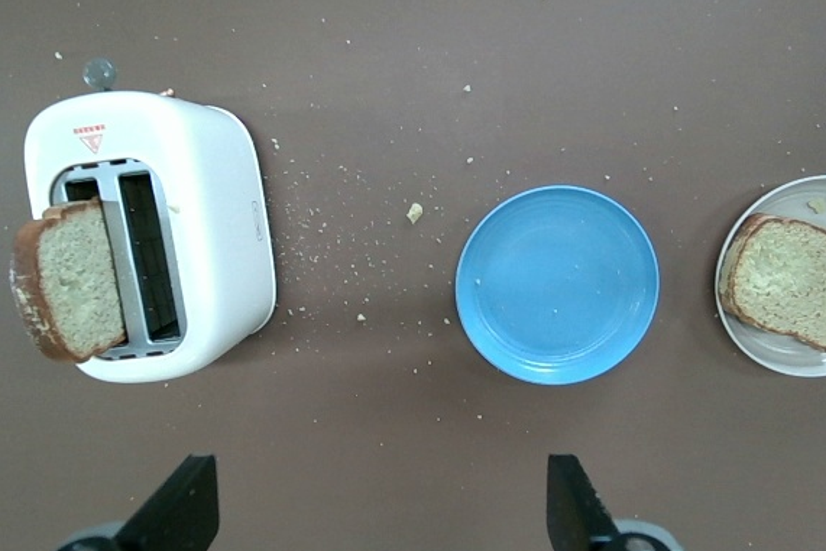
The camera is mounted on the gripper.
Q: If the camera were rotated 180 degrees about its viewing axis, would the white toaster appear to the left of the gripper?
A: no
Q: To shove the white toaster toward the middle of the image, which side of it do you press on, left or right?
A: left
